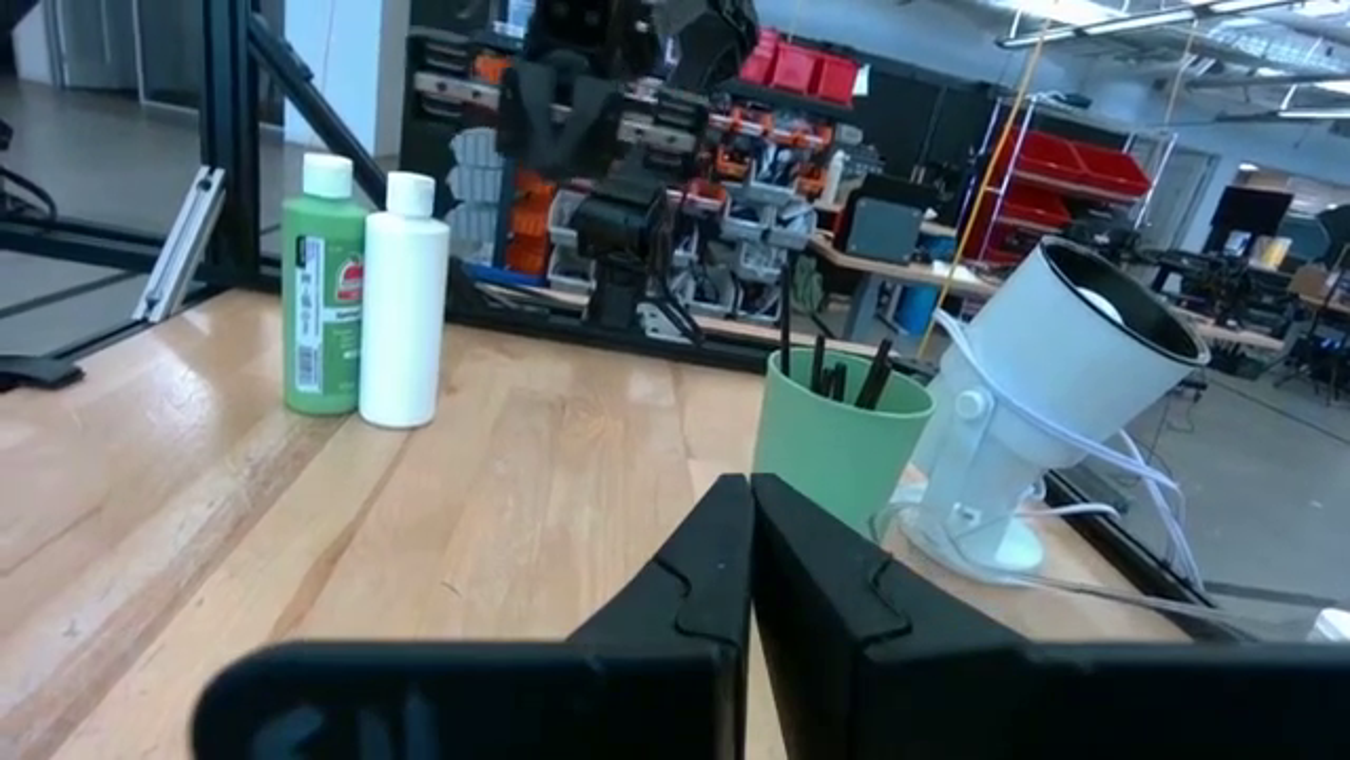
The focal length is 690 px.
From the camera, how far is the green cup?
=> 32.3 centimetres
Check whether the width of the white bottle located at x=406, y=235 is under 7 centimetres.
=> yes
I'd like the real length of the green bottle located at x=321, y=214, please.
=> 16.0 centimetres
